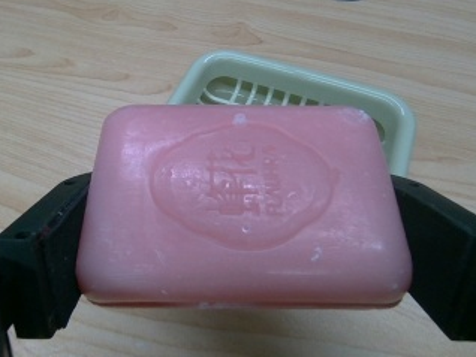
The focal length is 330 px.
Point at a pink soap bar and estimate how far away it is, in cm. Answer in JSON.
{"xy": [241, 217], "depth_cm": 7.2}
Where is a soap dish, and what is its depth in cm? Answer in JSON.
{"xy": [232, 76], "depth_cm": 19.1}
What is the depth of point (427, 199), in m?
0.076
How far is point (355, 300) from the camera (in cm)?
6.8
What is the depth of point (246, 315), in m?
0.151
